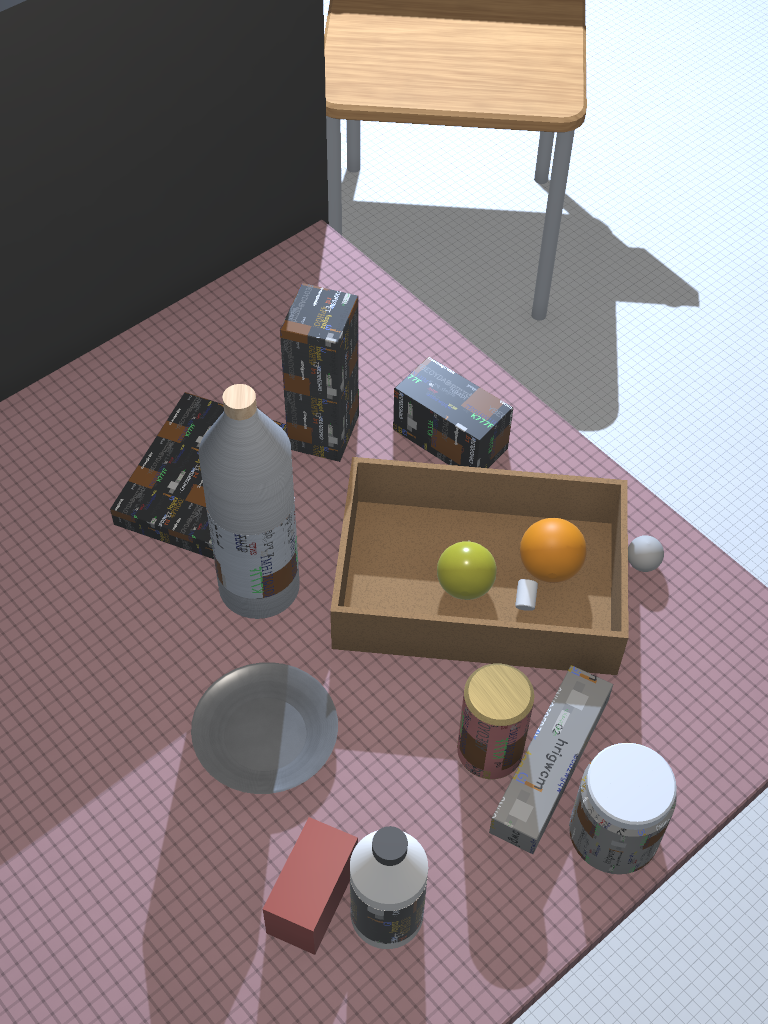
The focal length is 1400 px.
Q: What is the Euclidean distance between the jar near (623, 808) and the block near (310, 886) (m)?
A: ~0.3 m
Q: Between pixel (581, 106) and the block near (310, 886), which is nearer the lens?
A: Closer: the block near (310, 886)
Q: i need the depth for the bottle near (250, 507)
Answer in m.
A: Depth: 1.3 m.
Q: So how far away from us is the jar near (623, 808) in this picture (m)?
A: It's roughly 1.2 m from the lens.
